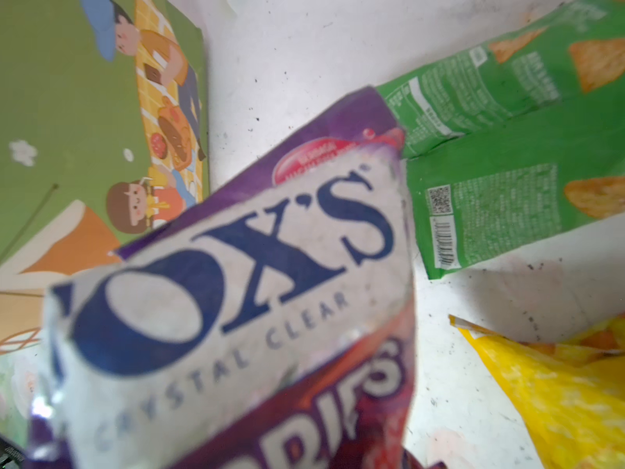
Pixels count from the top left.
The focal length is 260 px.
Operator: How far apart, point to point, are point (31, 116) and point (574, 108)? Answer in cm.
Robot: The distance is about 21.4 cm.
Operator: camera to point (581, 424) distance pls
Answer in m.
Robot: It's 0.111 m away.
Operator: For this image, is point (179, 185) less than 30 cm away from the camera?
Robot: Yes
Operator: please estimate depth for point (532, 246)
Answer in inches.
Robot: About 6.9 in from the camera.
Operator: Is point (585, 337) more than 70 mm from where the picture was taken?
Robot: Yes
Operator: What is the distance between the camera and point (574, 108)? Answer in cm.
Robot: The depth is 10.9 cm.
